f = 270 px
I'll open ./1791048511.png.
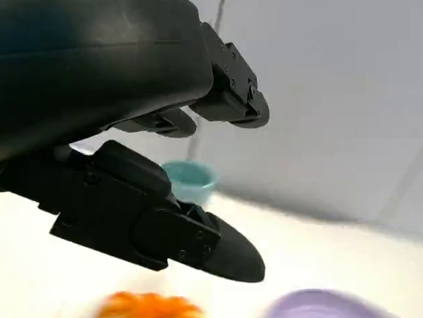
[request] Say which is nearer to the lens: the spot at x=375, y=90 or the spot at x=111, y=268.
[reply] The spot at x=111, y=268.
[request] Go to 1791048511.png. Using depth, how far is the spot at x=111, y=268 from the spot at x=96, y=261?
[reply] 2.0 cm.
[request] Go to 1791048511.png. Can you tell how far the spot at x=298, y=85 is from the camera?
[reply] 39.7 cm.
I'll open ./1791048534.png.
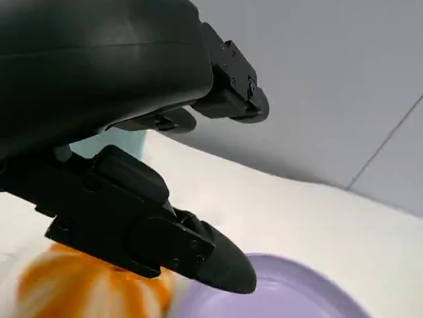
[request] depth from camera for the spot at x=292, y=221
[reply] 35.8 cm.
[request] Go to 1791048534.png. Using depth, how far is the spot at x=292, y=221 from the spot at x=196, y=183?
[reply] 14.1 cm.
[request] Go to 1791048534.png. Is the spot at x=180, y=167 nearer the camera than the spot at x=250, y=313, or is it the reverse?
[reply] The spot at x=250, y=313.
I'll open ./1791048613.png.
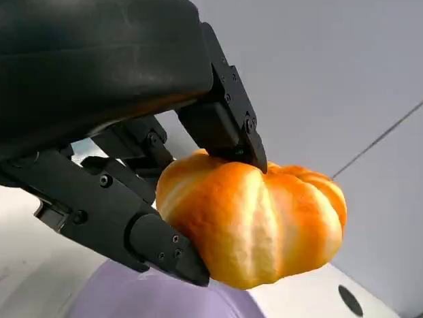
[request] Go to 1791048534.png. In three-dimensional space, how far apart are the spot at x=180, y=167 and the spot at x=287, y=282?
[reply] 20.7 cm.
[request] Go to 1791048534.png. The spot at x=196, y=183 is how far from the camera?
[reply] 37.0 cm.
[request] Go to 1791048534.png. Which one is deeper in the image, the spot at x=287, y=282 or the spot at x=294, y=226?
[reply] The spot at x=294, y=226.
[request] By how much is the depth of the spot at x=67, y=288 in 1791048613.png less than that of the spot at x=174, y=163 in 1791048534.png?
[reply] 19.4 cm.
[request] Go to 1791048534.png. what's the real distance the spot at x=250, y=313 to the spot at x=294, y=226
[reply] 14.5 cm.
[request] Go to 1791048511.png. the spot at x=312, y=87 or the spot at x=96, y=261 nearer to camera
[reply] The spot at x=96, y=261.
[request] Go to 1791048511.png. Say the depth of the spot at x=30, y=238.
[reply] 32.5 cm.
